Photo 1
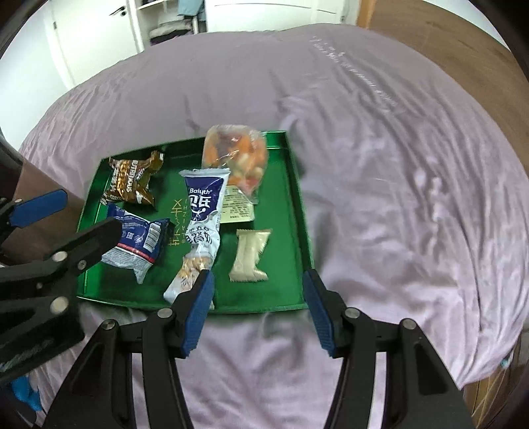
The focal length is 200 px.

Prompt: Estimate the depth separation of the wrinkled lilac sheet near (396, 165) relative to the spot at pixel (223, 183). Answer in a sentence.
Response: The wrinkled lilac sheet near (396, 165) sits deeper in the scene than the spot at pixel (223, 183), by 2.8 inches.

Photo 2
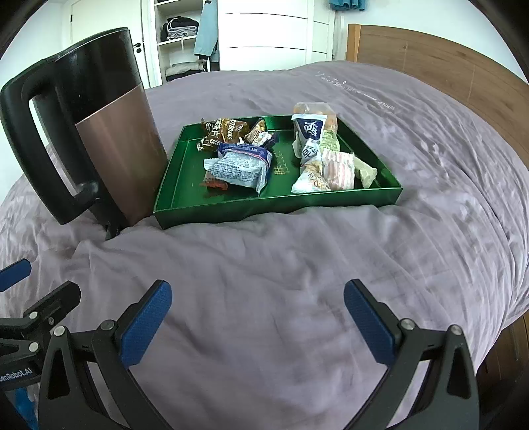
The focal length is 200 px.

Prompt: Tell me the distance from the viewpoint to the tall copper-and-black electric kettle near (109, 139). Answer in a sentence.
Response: Relative to the camera, the tall copper-and-black electric kettle near (109, 139) sits at a depth of 5.8 inches.

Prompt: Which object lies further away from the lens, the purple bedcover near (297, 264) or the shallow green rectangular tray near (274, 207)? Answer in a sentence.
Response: As for the purple bedcover near (297, 264) and the shallow green rectangular tray near (274, 207), the farther away is the shallow green rectangular tray.

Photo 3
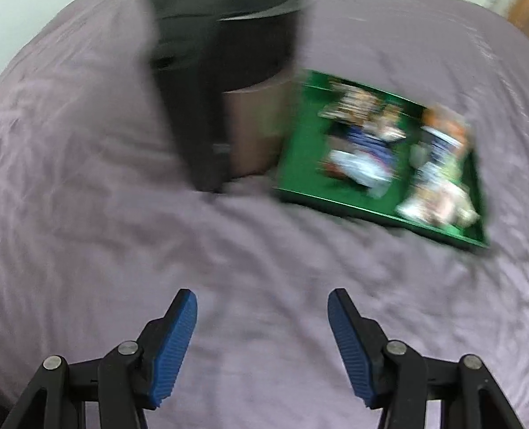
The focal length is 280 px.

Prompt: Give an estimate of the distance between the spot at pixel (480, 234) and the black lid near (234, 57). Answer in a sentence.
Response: The straight-line distance between the spot at pixel (480, 234) and the black lid near (234, 57) is 14.8 inches.

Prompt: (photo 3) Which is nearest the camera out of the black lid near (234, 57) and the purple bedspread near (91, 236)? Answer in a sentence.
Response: Comparing the black lid near (234, 57) with the purple bedspread near (91, 236), the nearer to the camera is the black lid.

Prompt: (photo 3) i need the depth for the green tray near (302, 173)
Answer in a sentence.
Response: Looking through the camera, the green tray near (302, 173) is about 13.5 inches away.

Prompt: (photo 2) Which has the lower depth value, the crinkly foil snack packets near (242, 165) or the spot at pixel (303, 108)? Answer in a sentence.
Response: Of the crinkly foil snack packets near (242, 165) and the spot at pixel (303, 108), the one in front from the camera's view is the crinkly foil snack packets near (242, 165).

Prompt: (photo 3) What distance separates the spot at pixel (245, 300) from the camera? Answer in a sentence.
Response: The estimated depth of the spot at pixel (245, 300) from the camera is 10.1 inches.

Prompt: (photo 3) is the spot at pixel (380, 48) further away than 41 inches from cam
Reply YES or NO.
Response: NO

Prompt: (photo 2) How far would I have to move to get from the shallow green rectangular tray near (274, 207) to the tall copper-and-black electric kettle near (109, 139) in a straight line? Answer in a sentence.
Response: The 3D distance between the shallow green rectangular tray near (274, 207) and the tall copper-and-black electric kettle near (109, 139) comes to 7.3 inches.

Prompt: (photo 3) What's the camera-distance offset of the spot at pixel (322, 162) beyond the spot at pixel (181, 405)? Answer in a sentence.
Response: Behind the spot at pixel (181, 405), at a greater camera distance, sits the spot at pixel (322, 162), by 5.5 inches.

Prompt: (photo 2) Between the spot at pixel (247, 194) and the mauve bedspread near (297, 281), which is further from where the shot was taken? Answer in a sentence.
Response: Of the pair the mauve bedspread near (297, 281) and the spot at pixel (247, 194), the one farther out is the spot at pixel (247, 194).

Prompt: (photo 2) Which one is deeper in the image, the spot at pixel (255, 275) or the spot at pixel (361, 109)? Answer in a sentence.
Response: Of the spot at pixel (361, 109) and the spot at pixel (255, 275), the one with the larger depth is the spot at pixel (361, 109).

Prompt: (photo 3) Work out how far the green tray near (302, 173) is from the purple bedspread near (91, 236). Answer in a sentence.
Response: Measured in 3D, the distance from the green tray near (302, 173) to the purple bedspread near (91, 236) is 10.5 inches.

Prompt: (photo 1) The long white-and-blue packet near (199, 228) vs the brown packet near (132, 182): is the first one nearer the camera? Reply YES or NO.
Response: YES

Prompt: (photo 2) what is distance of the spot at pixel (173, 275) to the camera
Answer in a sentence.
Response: The estimated depth of the spot at pixel (173, 275) from the camera is 6.0 inches.

